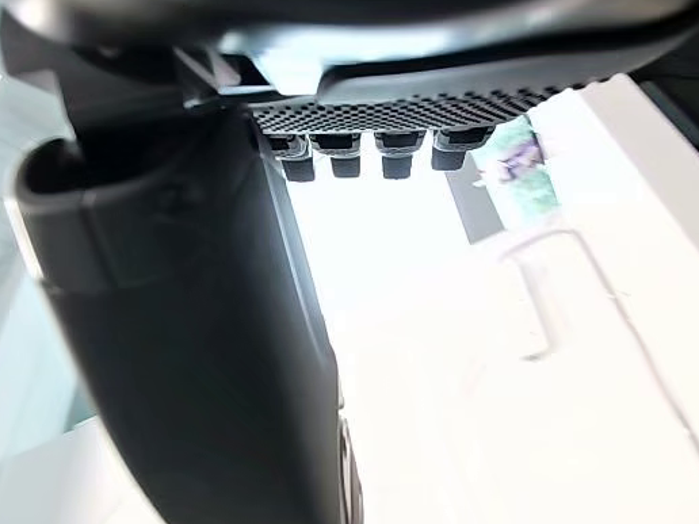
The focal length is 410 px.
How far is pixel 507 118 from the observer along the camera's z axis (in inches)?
3.14

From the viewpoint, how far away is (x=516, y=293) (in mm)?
873

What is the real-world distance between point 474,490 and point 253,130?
900mm

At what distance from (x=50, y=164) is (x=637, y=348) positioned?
2.915 ft

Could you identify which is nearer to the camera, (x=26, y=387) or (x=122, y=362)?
(x=122, y=362)

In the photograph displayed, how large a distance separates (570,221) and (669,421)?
412mm

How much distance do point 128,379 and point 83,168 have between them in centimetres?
2.6

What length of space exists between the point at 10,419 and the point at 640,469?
203.3 cm

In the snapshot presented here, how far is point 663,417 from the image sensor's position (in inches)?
26.11

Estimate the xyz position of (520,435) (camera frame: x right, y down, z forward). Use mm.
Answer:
(329, 333, 779)

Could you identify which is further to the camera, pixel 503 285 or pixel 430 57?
pixel 503 285

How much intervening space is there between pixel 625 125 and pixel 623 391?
0.569m

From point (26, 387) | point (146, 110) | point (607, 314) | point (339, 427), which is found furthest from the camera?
point (26, 387)

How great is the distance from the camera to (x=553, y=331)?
0.817 metres

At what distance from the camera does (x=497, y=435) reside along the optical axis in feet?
2.638

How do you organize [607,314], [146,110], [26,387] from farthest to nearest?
[26,387] > [607,314] > [146,110]

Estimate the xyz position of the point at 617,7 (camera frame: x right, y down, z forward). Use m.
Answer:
(0.029, -0.028, 0.042)

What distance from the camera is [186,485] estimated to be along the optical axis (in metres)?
0.060

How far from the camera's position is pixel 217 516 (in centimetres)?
6.3

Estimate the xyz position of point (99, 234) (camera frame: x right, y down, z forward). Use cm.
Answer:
(-2.7, -0.3, 4.5)

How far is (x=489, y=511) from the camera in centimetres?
76.1

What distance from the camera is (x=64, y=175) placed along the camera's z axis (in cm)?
4.6

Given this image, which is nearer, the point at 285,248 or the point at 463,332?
the point at 285,248
